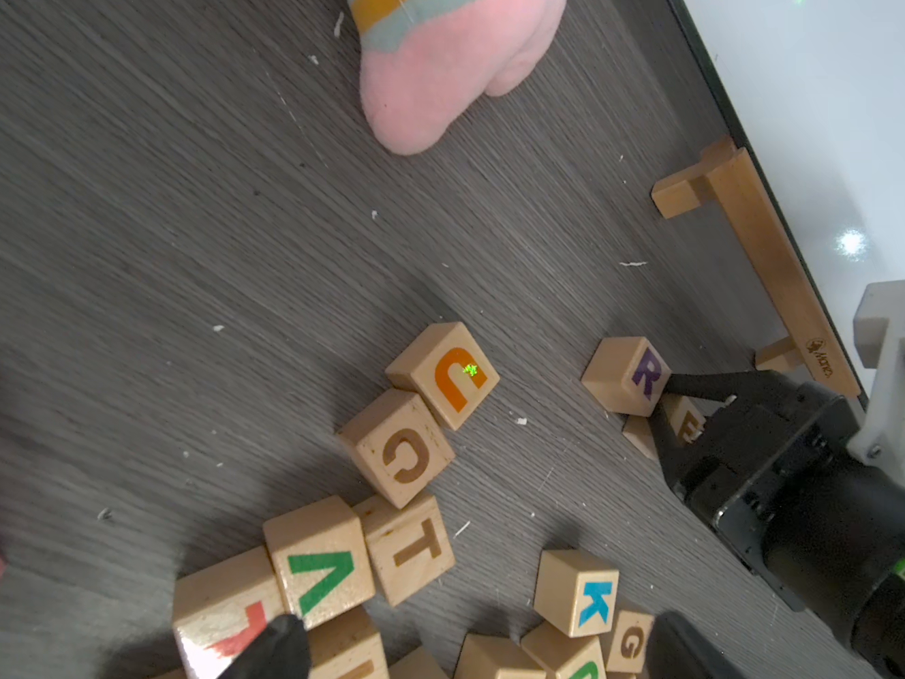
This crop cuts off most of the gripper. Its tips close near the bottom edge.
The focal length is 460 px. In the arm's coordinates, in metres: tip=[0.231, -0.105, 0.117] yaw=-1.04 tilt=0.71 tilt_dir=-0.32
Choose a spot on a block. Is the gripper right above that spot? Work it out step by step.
Block: pixel (441, 367)
Spot straight below the gripper: (350, 536)
Gap right in the image ≈ 0.035 m
Gap up in the image ≈ 0.054 m
Image right, in the arm's axes = (cos(yaw), sin(yaw)) = (cos(-1.04), sin(-1.04)) = (0.506, -0.862)
Image up, in the arm's axes = (-sin(yaw), cos(yaw)) = (0.862, 0.506)
Move = gap right × image right + gap up × image up = 0.035 × (0.506, -0.862) + 0.054 × (0.862, 0.506) = (0.064, -0.003) m
Target = tip + move = (0.231, -0.105) + (0.064, -0.003) = (0.295, -0.108) m
Length of the move = √(0.064² + (-0.003)²) = 0.064 m
Lined up (within 0.02 m)? 0.064 ≥ 0.02, so no
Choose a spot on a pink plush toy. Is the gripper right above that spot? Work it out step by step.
Pink plush toy: pixel (450, 43)
Spot straight below the gripper: (350, 536)
Gap right in the image ≈ 0.023 m
Gap up in the image ≈ 0.148 m
Image right, in the arm's axes = (cos(yaw), sin(yaw)) = (cos(-1.04), sin(-1.04)) = (0.506, -0.862)
Image up, in the arm's axes = (-sin(yaw), cos(yaw)) = (0.862, 0.506)
Move = gap right × image right + gap up × image up = 0.023 × (0.506, -0.862) + 0.148 × (0.862, 0.506) = (0.139, 0.055) m
Target = tip + move = (0.231, -0.105) + (0.139, 0.055) = (0.370, -0.050) m
Length of the move = √(0.139² + 0.055²) = 0.149 m
Lined up (within 0.02 m)? 0.149 ≥ 0.02, so no
